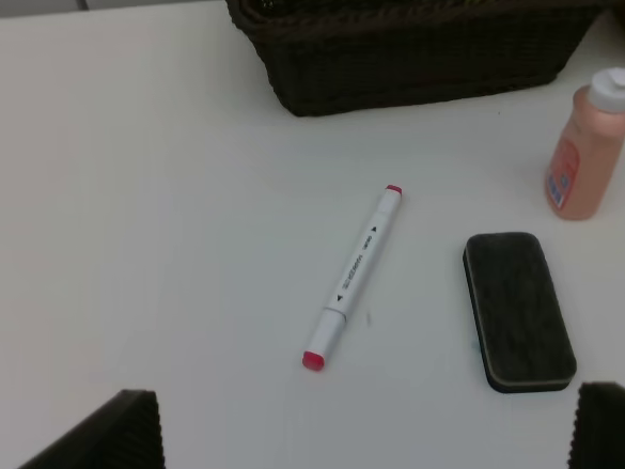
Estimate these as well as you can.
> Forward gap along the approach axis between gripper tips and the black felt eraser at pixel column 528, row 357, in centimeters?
22.3
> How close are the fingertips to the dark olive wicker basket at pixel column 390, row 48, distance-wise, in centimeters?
38.8
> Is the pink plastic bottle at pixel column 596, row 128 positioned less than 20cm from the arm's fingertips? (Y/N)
N.
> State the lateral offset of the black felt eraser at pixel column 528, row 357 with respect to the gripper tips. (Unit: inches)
right 4.1
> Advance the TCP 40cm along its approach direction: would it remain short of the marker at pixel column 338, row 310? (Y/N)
N.
